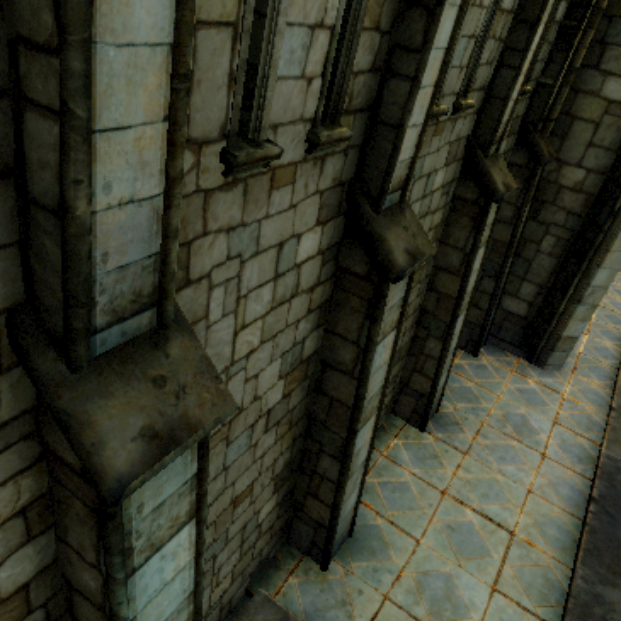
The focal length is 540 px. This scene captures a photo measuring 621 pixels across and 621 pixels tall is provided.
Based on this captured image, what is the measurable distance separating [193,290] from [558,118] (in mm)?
9846

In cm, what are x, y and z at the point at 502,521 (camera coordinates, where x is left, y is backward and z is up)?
(-286, -839, -318)

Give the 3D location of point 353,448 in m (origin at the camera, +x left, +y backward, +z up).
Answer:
(-0.44, -6.01, -1.51)

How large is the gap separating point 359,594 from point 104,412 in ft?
18.4

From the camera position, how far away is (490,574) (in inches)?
298

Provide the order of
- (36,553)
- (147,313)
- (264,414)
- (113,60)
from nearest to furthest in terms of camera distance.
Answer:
(113,60)
(147,313)
(36,553)
(264,414)

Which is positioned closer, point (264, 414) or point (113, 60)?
point (113, 60)

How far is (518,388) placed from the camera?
37.9 ft

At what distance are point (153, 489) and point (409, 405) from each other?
7.29 metres

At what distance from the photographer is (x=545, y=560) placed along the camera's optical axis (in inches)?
313

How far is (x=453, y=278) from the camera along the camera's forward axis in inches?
332

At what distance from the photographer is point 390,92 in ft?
14.6

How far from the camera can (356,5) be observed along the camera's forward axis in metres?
3.73

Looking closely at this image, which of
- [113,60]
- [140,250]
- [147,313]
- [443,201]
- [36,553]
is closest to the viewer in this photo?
[113,60]

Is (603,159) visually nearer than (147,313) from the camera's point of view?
No

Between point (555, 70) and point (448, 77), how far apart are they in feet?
16.2

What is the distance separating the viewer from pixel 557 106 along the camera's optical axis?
10.4 meters

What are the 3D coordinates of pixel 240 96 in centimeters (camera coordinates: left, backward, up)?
(40, -304, 120)

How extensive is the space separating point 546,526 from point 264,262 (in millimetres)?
6974

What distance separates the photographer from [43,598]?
324 cm

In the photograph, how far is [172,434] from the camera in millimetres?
2650

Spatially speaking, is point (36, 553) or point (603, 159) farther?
point (603, 159)

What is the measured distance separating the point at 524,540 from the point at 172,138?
8.10 m
